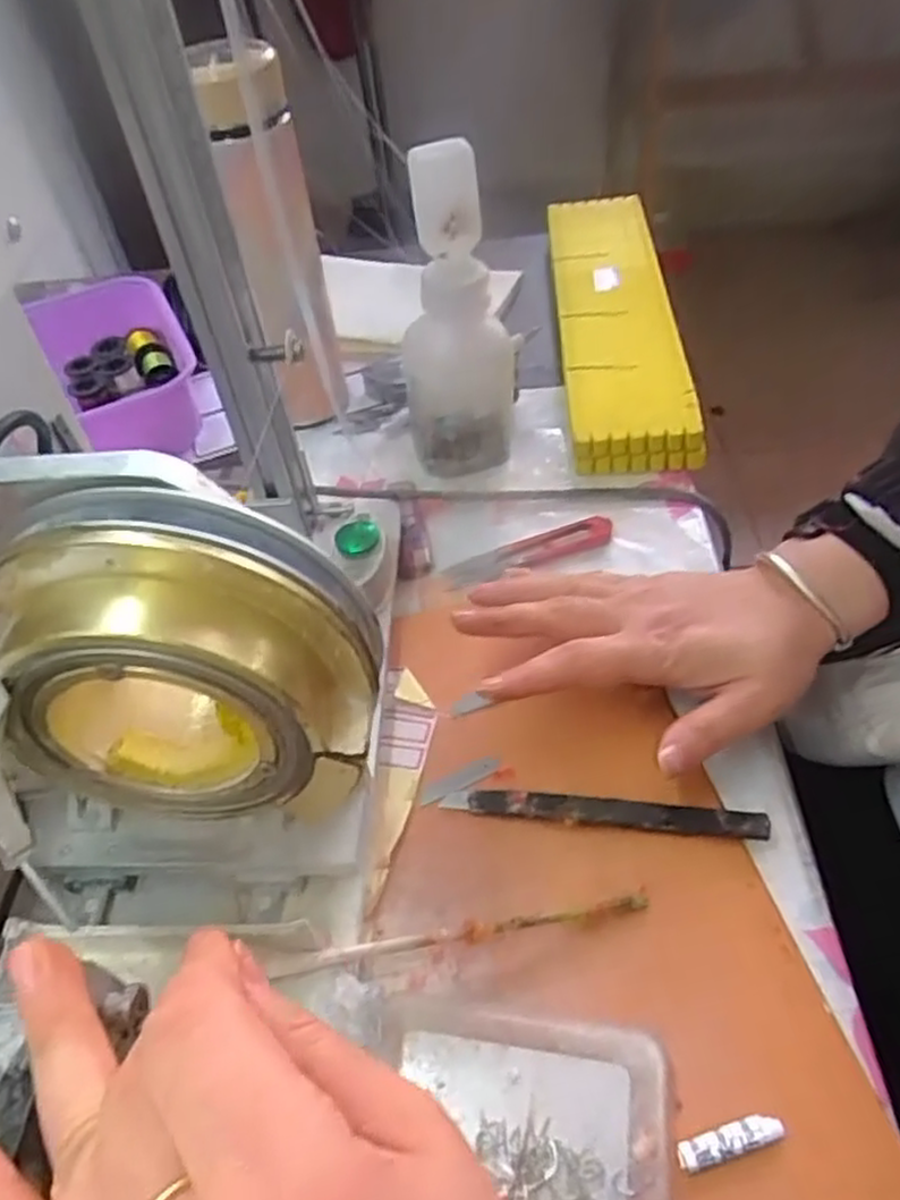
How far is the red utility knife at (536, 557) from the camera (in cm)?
47.6
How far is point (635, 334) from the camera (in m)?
0.611
